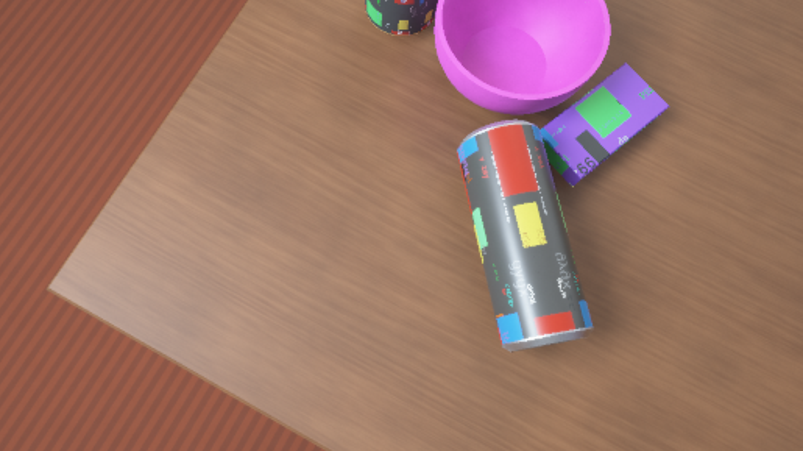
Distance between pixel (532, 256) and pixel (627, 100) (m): 0.15 metres
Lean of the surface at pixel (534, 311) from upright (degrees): 64 degrees
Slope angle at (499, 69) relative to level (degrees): 0 degrees
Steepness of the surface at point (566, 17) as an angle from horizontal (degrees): 63 degrees
